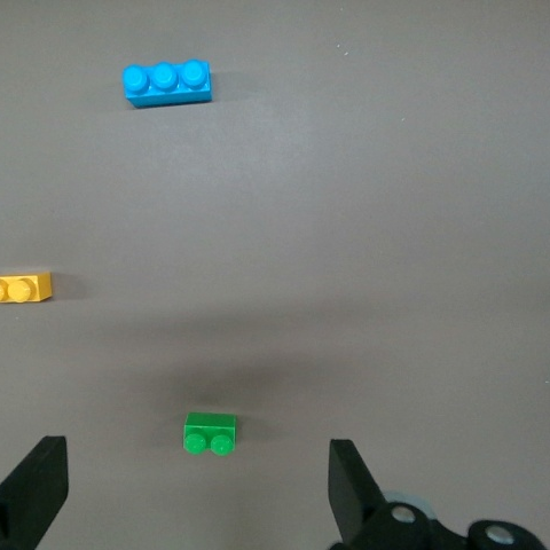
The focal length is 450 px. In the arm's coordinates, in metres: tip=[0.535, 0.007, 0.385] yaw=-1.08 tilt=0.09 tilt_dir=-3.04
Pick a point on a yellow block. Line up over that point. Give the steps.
Yellow block: at (1, 289)
Where the gripper would land: (230, 276)
Offset right in the picture ≈ -0.260 m
Offset up in the picture ≈ -0.001 m
Picture right, in the arm's axes = (cos(yaw), sin(yaw)) = (cos(-1.08), sin(-1.08)) = (0.471, -0.882)
Picture up, in the arm's axes = (-sin(yaw), cos(yaw)) = (0.882, 0.471)
Move = offset right × picture right + offset up × picture up = -0.260 × (0.471, -0.882) + (-0.001) × (0.882, 0.471) = (-0.123, 0.229) m
Goal = tip + move = (0.535, 0.007) + (-0.123, 0.229) = (0.412, 0.236) m
Length of the move = √((-0.123)² + 0.229²) = 0.260 m
Lined up before moving (within 0.02 m)? 0.260 ≥ 0.02, so no
